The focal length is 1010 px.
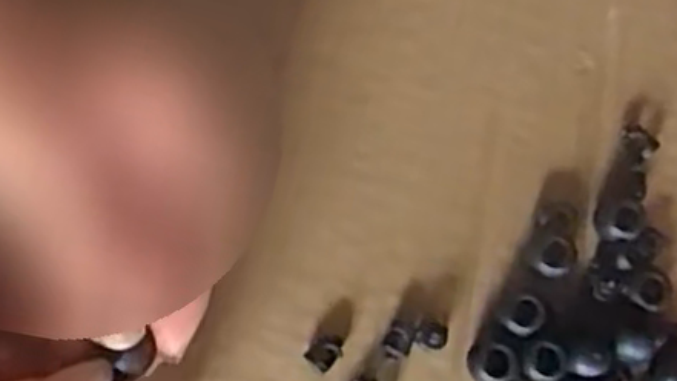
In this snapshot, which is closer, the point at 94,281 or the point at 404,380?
the point at 94,281

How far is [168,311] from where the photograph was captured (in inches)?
10.22

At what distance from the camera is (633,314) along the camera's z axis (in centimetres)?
31.9

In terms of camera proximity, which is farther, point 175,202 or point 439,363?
point 439,363

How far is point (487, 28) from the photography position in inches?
13.63

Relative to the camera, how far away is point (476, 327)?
320 mm

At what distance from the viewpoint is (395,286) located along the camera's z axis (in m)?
0.32

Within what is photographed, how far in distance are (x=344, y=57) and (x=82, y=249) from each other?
0.12 m

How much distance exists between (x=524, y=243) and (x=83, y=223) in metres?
0.14

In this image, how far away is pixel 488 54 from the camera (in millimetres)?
343

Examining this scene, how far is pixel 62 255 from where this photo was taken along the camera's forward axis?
0.26 m

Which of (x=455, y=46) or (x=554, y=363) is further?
(x=455, y=46)

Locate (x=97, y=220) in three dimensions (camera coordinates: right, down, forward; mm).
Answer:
(-63, 8, 262)

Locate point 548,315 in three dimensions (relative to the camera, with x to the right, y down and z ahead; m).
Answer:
(0.065, 0.039, 0.319)

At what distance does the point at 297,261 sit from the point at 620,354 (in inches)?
4.04

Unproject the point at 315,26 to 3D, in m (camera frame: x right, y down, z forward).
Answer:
(-0.008, -0.054, 0.335)

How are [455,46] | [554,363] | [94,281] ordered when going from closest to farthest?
1. [94,281]
2. [554,363]
3. [455,46]

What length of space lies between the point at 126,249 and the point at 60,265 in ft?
0.06

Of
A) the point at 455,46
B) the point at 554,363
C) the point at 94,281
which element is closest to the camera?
the point at 94,281

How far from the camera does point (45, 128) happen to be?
0.26 metres

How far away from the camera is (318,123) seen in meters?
0.33

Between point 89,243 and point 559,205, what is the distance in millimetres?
152

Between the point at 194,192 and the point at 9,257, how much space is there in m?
0.05
